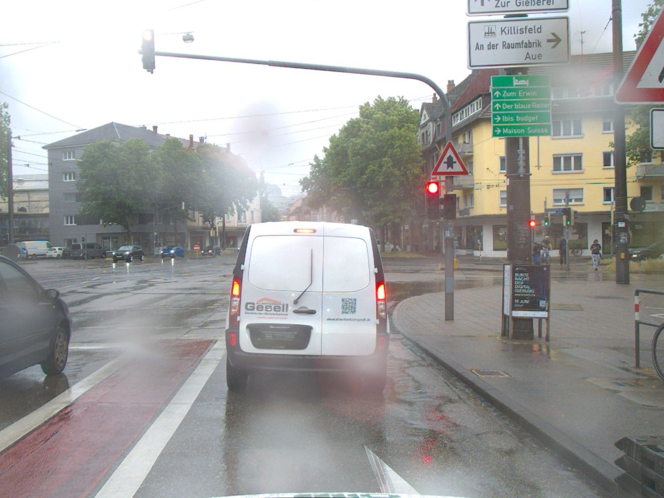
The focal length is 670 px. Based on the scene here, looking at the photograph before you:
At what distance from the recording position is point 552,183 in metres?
11.6

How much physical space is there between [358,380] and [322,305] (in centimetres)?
80

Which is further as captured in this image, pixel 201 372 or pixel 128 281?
pixel 128 281

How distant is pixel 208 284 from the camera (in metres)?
6.79

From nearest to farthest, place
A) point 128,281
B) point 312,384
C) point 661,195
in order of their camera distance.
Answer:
point 312,384
point 128,281
point 661,195

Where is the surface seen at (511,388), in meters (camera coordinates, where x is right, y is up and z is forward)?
(1.92, -1.41, 7.22)

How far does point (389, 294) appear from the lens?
6.94 meters

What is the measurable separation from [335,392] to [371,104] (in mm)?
6590

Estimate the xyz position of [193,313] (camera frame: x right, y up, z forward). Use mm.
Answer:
(-1394, -619, 6714)

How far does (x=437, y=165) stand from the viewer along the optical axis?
14.9 m

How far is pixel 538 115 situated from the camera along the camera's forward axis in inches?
449

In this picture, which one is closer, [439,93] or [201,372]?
[201,372]

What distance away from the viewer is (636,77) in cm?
382

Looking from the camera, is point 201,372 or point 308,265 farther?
point 201,372

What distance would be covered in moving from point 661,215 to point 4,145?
67.1 metres

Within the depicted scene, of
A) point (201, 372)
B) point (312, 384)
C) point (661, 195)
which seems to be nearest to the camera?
point (312, 384)

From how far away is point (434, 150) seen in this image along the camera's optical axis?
12084 mm

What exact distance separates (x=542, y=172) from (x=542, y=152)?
0.32 meters

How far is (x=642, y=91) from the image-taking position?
3.81 m

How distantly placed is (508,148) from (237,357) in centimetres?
696

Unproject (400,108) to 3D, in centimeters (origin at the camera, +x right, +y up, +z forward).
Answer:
(124, 241, 1213)

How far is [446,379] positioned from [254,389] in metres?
2.55

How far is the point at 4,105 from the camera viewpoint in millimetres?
75202
